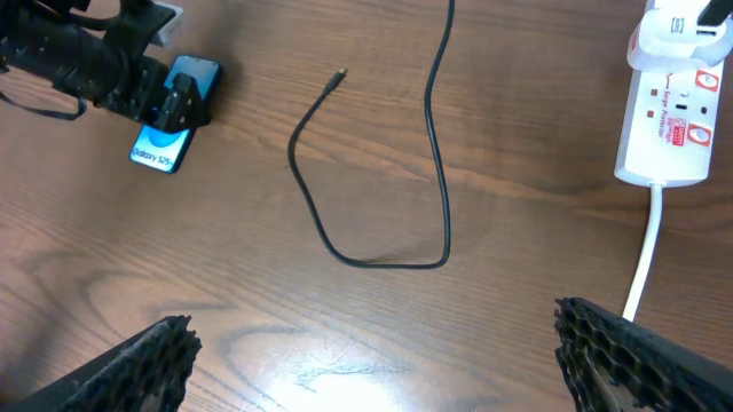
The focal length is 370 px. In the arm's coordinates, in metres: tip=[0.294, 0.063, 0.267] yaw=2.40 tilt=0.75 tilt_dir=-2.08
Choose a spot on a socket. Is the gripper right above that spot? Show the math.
Socket: at (671, 115)
Where the gripper would land: (424, 324)
Offset right in the image ≈ 0.227 m
Offset up in the image ≈ 0.178 m
Image right, in the arm's axes = (cos(yaw), sin(yaw)) = (cos(2.40), sin(2.40)) = (-0.737, 0.675)
Image up, in the arm's axes = (-sin(yaw), cos(yaw)) = (-0.675, -0.737)
Move = offset right × image right + offset up × image up = 0.227 × (-0.737, 0.675) + 0.178 × (-0.675, -0.737) = (-0.287, 0.022) m
New position = tip + move = (0.294, 0.063) + (-0.287, 0.022) = (0.007, 0.085) m
Distance to move = √((-0.287)² + 0.022²) = 0.288 m
Lined up (within 0.02 m)? 0.288 ≥ 0.02, so no
